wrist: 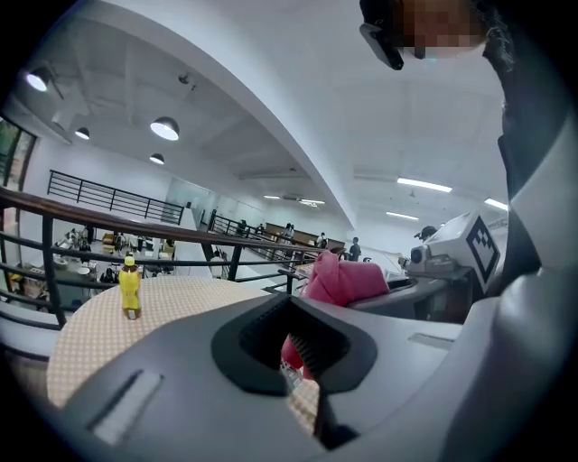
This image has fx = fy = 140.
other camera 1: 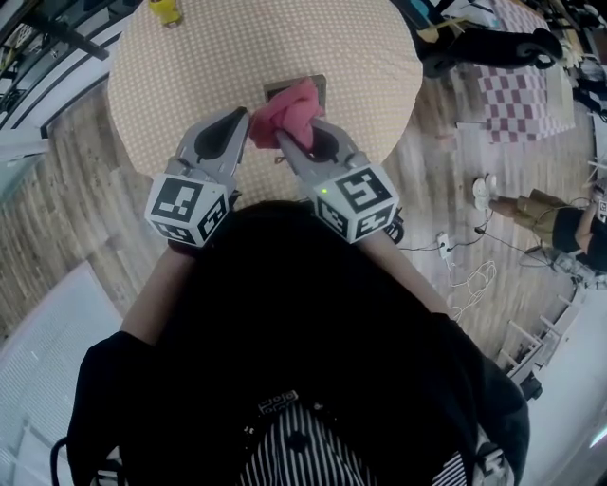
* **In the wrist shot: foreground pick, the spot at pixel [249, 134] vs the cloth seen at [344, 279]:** the cloth seen at [344, 279]
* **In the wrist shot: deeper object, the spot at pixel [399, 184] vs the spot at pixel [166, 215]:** the spot at pixel [166, 215]
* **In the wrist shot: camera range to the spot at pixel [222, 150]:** 5.11 m
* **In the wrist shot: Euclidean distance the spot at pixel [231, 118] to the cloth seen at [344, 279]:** 4.84 m
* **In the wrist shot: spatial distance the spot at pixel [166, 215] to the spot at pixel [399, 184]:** 10.05 m
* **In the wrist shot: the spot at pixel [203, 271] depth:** 3.69 m
